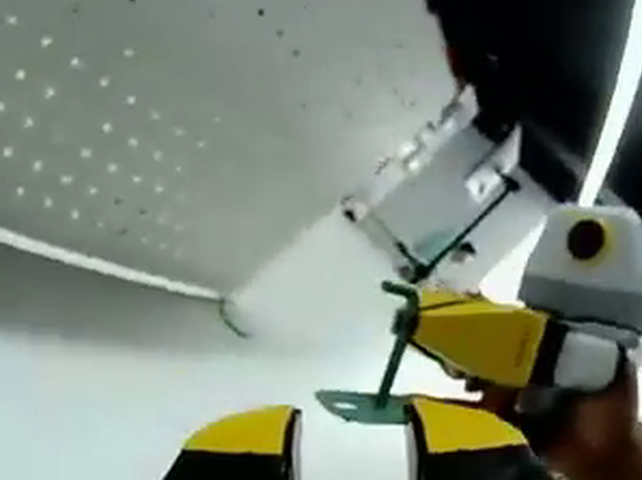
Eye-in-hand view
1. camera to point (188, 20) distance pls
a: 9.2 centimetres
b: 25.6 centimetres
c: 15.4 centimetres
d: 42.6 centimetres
b
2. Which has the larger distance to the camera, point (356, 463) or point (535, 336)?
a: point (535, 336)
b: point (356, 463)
b
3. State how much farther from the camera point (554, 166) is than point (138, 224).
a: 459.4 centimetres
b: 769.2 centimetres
a
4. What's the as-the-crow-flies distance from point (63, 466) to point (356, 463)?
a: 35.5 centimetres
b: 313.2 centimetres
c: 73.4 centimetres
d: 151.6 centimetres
a
